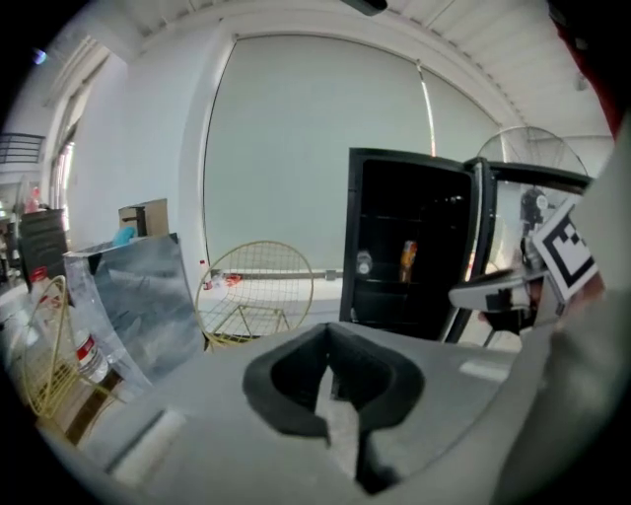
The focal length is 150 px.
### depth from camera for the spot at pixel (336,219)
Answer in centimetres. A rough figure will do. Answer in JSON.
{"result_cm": 101}

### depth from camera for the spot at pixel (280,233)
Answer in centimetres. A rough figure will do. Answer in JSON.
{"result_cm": 98}

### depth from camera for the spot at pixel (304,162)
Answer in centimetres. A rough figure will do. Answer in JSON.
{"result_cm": 89}

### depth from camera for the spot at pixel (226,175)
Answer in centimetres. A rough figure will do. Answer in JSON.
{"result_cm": 84}

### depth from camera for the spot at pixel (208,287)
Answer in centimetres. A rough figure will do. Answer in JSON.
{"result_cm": 83}

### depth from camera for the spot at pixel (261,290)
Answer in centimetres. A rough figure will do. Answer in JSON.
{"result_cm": 90}

